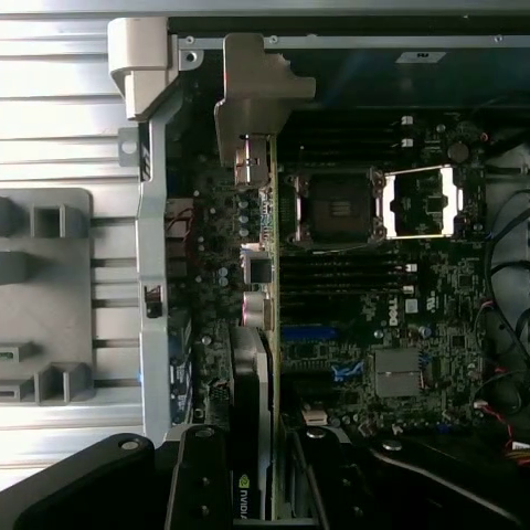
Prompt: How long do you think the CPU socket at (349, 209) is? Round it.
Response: about 6 in

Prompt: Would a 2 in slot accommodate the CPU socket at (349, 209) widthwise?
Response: nope

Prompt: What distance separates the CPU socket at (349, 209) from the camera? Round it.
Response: about 16 in

